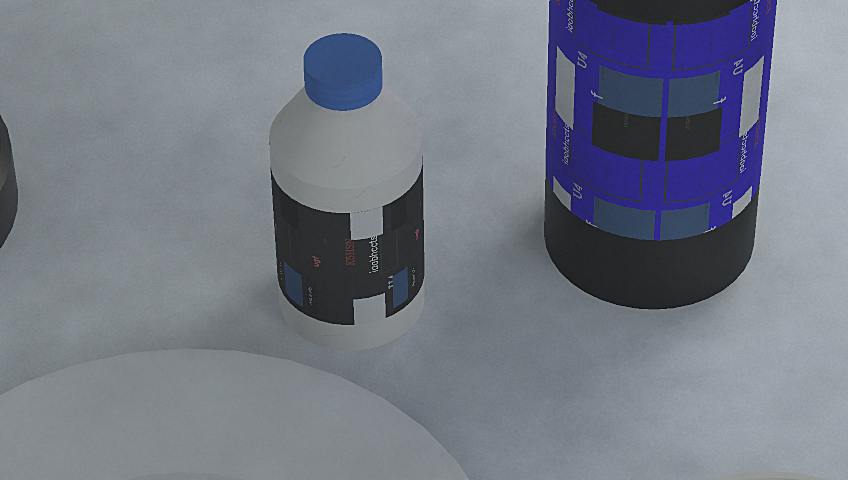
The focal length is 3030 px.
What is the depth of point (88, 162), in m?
1.303
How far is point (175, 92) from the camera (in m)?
1.334
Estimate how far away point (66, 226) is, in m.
1.275
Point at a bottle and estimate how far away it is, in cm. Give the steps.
Position in the image: (348, 201)
Opposite edges: (272, 194), (422, 188)
Apparent size = √((422 − 272)² + (194 − 188)²) = 150 px
True size ≈ 5.9 cm
Depth = focal length × true size / apparent size = 3030 × 5.9 / 150 = 119.2 cm
